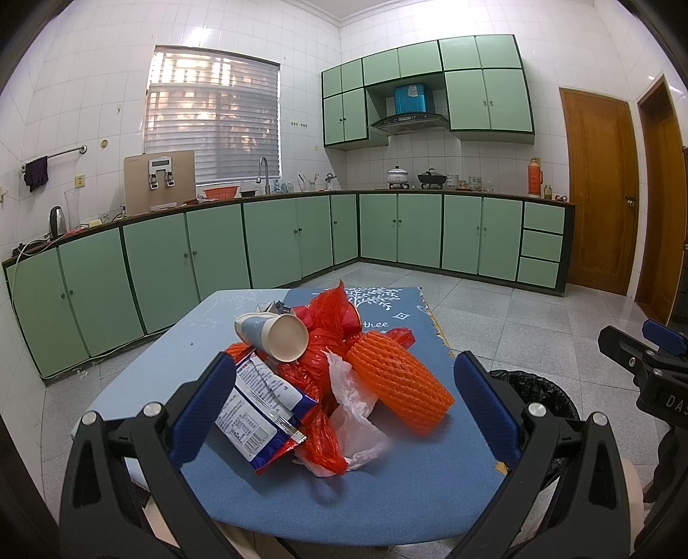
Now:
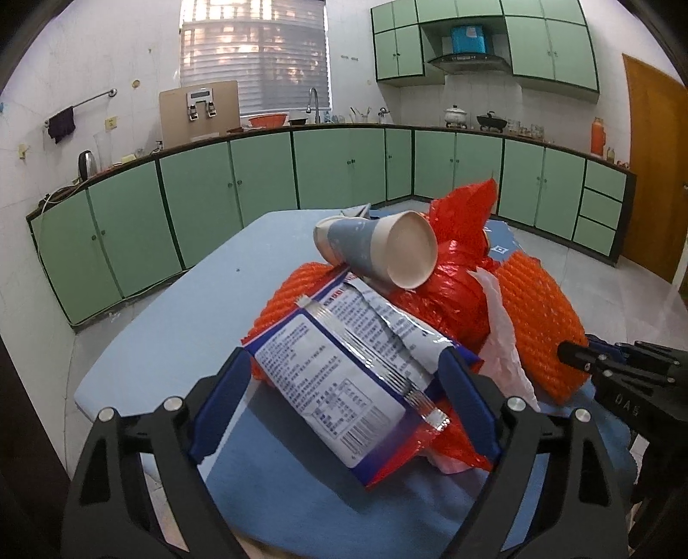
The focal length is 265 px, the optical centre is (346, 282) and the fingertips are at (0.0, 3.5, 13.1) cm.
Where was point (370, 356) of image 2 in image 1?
[257, 401]
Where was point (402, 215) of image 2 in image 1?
[279, 317]
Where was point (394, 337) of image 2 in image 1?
[270, 390]
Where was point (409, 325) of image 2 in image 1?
[278, 383]
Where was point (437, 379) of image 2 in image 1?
[294, 414]
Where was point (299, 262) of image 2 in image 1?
[230, 342]
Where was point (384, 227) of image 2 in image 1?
[268, 326]
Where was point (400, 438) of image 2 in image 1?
[276, 445]
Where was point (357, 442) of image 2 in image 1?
[251, 446]
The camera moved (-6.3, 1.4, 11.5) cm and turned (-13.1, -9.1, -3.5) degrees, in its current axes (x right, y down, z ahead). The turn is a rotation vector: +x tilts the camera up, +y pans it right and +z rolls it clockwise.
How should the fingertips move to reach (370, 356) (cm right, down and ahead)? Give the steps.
In image 1: (257, 401)
Lens distortion: too large to triangulate
Depth ≈ 13.6 cm
Right of the camera = (x - centre x) · depth / focal length = (370 - 346) · 13.6 / 265 = 1.2 cm
Down from the camera = (y - centre y) · depth / focal length = (356 - 282) · 13.6 / 265 = 3.8 cm
From the fingertips = (right, down, depth) - fingertips = (1.2, 3.8, 13.6) - (0.0, 3.5, 13.1) = (1.2, 0.3, 0.5) cm
Between the fingers? yes
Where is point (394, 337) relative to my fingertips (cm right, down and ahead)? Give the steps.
In image 1: (270, 390)
Lens distortion: too large to triangulate
Depth ≈ 14.0 cm
Right of the camera = (x - centre x) · depth / focal length = (394 - 346) · 14.0 / 265 = 2.5 cm
Down from the camera = (y - centre y) · depth / focal length = (337 - 282) · 14.0 / 265 = 2.9 cm
From the fingertips = (right, down, depth) - fingertips = (2.5, 2.9, 14.0) - (0.0, 3.5, 13.1) = (2.5, -0.6, 0.9) cm
Between the fingers? maybe
